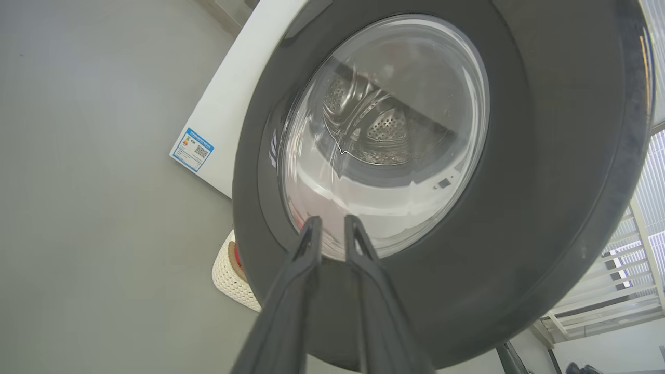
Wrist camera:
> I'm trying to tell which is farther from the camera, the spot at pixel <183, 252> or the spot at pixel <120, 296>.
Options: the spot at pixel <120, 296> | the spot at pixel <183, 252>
the spot at pixel <183, 252>
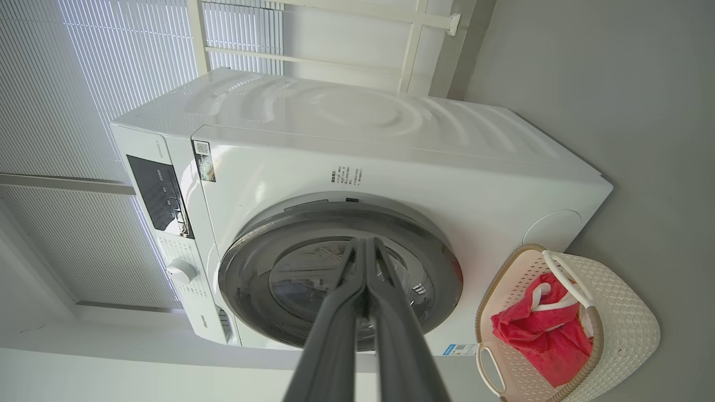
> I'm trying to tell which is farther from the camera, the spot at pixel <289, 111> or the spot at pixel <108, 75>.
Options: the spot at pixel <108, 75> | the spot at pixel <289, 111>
the spot at pixel <108, 75>
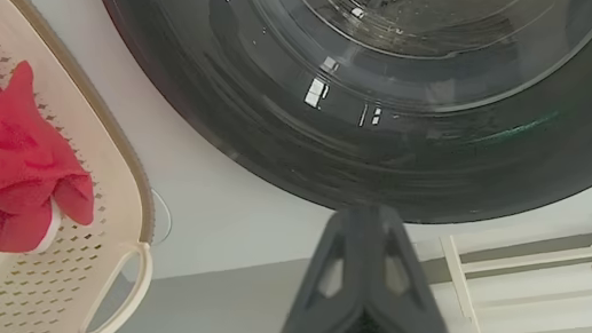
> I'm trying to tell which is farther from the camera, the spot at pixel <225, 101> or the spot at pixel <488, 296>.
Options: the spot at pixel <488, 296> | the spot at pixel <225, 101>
the spot at pixel <488, 296>
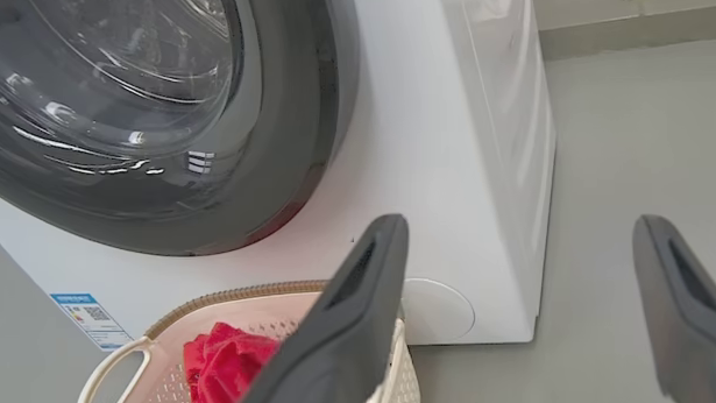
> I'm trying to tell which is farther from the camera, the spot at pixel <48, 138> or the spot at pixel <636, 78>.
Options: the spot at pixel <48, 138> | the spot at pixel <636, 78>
the spot at pixel <636, 78>
